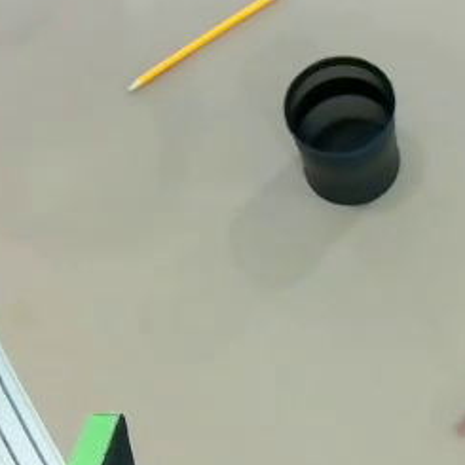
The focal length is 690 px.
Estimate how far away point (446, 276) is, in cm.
53.7
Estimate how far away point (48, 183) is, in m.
0.628
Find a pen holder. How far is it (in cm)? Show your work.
Pixel: (340, 99)
Opposite edges: (335, 57), (348, 203)
Apparent size = sqrt((348 - 335)^2 + (203 - 57)^2) = 147 px
Physical size: about 11.7 cm
Distance = focal length * physical size / apparent size = 690 * 11.7 / 147 = 54.9 cm
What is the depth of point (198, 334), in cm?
55.4
